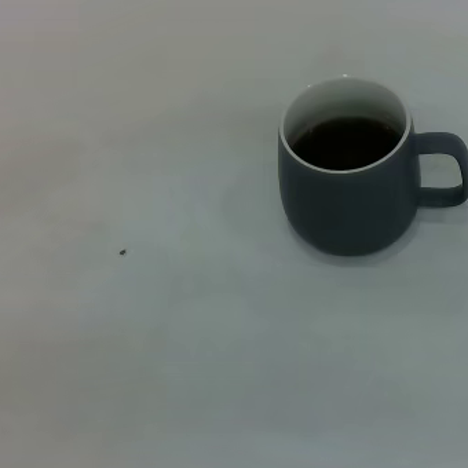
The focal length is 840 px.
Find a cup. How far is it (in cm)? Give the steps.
Position in the image: (347, 209)
Opposite edges: (318, 83), (405, 231)
Size in the image = sqrt((405 - 318)**2 + (231 - 83)**2) = 172 px
Actual size ~ 10.9 cm
Distance = focal length * actual size / size in the image = 840 * 10.9 / 172 = 53.2 cm
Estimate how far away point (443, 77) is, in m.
0.624
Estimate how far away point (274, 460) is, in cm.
48.9
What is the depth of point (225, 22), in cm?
66.4
